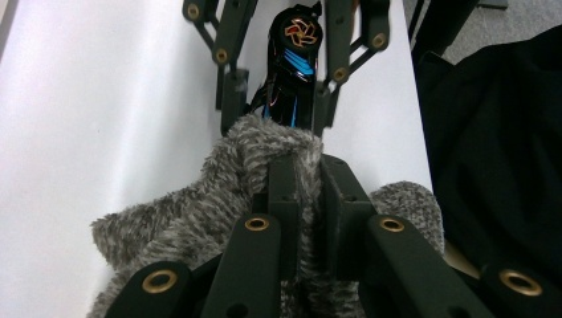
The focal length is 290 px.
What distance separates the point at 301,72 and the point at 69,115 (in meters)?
0.162

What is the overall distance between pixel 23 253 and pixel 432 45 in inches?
21.18

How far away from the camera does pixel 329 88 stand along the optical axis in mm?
136

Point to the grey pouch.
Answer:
[219,192]

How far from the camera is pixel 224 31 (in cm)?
13.2

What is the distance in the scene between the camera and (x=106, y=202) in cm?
17.4

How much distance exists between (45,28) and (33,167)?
10.6cm

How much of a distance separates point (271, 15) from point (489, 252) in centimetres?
27.3

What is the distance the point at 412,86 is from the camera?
214 millimetres

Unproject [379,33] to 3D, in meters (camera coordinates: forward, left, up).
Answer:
(0.129, -0.044, 0.056)

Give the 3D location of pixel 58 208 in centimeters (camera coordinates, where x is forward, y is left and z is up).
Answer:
(17.1, 13.3, -3.0)

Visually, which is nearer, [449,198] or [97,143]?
[97,143]

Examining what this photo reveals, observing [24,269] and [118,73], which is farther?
[118,73]

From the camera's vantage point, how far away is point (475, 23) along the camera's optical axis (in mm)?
1101

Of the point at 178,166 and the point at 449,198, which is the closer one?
the point at 178,166

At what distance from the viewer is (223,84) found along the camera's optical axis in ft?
0.471

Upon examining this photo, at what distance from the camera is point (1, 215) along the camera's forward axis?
168 mm

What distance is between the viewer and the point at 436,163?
28.0 centimetres
